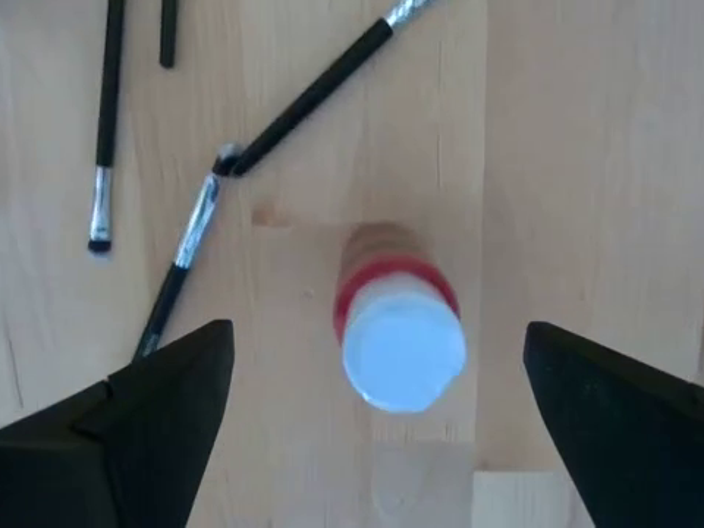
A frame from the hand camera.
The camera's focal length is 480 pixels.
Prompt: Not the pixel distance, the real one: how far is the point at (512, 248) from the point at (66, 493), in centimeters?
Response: approx. 17.8 cm

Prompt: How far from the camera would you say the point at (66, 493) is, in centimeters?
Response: approx. 5.1 cm

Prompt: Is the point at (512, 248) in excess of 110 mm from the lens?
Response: yes

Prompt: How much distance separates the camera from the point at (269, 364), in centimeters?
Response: approx. 21.0 cm

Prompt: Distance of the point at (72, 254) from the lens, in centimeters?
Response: approx. 20.1 cm

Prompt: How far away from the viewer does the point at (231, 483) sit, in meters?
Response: approx. 0.223 m

